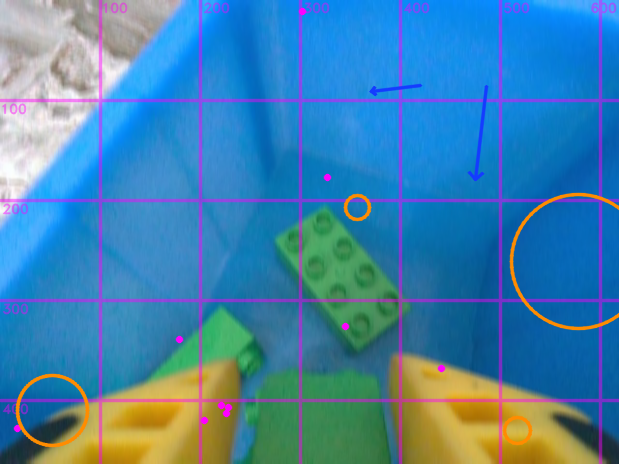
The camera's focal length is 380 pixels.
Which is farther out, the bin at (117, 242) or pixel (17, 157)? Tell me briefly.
My answer is pixel (17, 157).
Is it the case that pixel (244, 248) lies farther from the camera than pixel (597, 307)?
yes
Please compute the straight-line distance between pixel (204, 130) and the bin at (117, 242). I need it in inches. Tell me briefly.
Around 2.0 inches.
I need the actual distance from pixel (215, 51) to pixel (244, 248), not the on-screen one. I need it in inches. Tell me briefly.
3.8 inches
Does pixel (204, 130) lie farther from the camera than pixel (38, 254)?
yes
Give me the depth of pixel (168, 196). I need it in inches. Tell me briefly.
I'd estimate 4.9 inches.
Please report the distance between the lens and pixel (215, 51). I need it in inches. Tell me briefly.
The camera is 4.9 inches from pixel (215, 51).
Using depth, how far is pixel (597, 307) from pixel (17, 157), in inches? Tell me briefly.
I'd say 11.5 inches.
